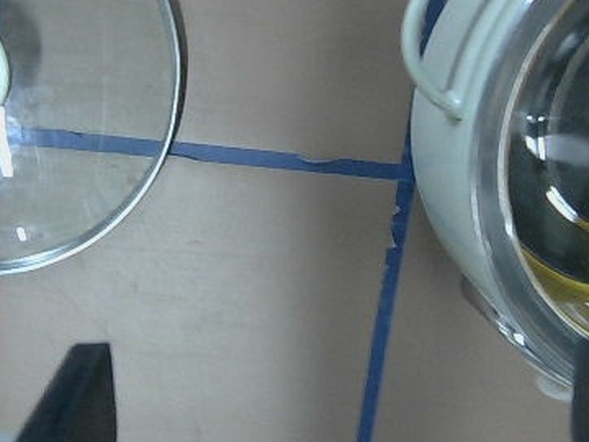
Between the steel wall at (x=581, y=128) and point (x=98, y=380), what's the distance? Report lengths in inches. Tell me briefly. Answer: About 13.6 inches.
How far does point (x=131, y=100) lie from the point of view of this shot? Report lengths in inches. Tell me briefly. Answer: It's roughly 18.0 inches from the lens.
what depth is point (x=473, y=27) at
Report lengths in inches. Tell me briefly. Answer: 13.4 inches.
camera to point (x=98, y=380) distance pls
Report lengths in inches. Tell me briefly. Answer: About 5.3 inches.
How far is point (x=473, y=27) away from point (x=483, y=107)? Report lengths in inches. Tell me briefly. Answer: Roughly 1.9 inches.
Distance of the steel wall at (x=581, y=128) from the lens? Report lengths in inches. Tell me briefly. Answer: Roughly 16.2 inches from the viewpoint.
